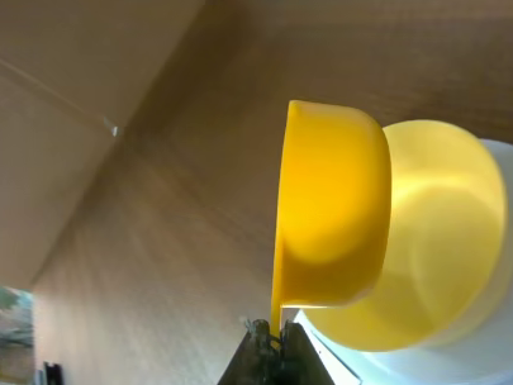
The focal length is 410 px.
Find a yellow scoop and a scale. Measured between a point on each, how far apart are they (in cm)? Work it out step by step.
Yellow scoop: at (335, 161), depth: about 10.2 cm
Scale: at (495, 375), depth: about 18.4 cm
Gap in the image plane: about 12.3 cm
Depth gap = 18.4 - 10.2 = 8.2 cm
Distance = sqrt(gap in the image plane^2 + depth gap^2) = sqrt(12.3^2 + 8.2^2) = 14.8 cm
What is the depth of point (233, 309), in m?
0.384
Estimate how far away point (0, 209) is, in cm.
81.7
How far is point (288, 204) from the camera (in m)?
0.098
